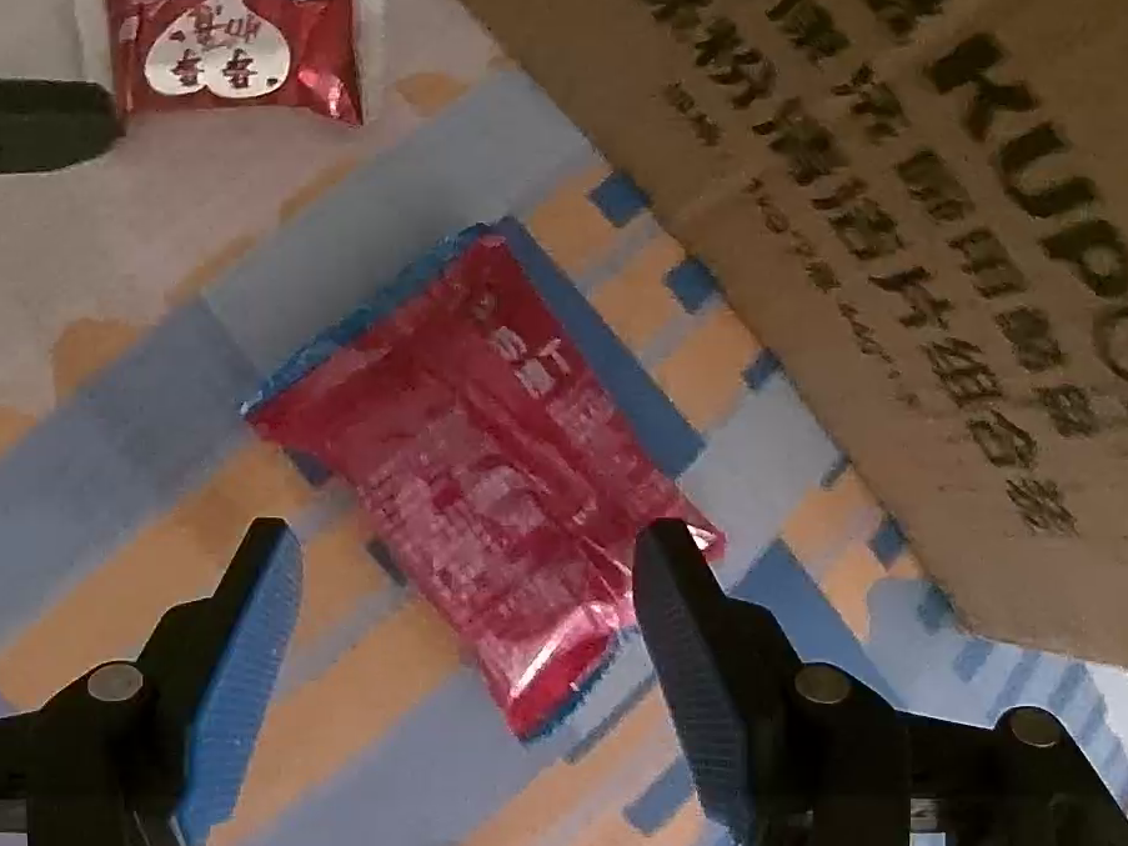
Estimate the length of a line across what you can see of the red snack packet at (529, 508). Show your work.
Actual size ~ 7.4 cm
Endpoints: (360, 311), (629, 625)
Apparent size = sqrt((629 - 360)**2 + (625 - 311)**2) = 413 px
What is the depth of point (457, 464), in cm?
12.3
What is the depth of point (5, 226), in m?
0.133
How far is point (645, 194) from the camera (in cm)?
15.4
